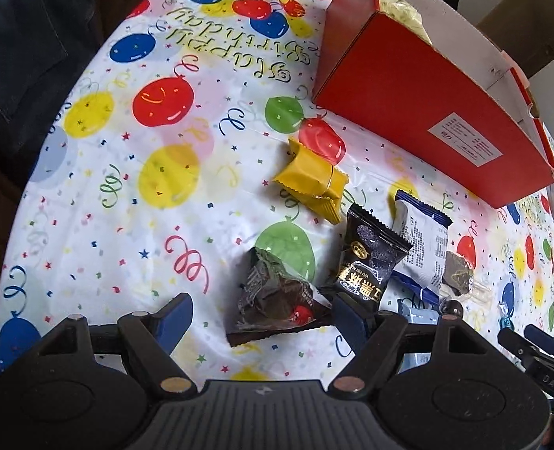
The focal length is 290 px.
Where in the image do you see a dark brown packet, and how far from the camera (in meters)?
[274,300], 0.141 meters

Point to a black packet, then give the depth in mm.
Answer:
(371, 261), 178 mm

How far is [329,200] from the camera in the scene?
0.194 metres

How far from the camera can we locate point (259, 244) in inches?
7.37

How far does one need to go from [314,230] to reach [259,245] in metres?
0.042

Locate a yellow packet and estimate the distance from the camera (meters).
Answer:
(312, 180), 0.189 meters

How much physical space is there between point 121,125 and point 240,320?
6.09 inches

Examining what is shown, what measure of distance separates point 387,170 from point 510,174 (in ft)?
0.500

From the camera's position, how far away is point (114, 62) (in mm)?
192

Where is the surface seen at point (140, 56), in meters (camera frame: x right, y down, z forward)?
(-0.114, -0.144, 0.201)

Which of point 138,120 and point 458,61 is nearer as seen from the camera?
point 138,120

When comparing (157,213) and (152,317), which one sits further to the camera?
(157,213)

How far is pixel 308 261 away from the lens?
0.195 metres

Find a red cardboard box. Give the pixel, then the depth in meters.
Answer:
(420,107), 0.208 meters

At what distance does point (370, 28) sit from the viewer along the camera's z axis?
0.158 meters

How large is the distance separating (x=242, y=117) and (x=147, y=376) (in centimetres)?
19.2

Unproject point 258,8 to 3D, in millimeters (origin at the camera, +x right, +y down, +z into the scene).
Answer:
(-18, -246, 268)

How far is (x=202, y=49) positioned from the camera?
0.223 metres

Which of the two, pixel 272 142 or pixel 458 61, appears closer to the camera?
pixel 272 142

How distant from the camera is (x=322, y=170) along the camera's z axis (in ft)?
0.639

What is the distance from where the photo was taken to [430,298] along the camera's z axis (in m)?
0.213
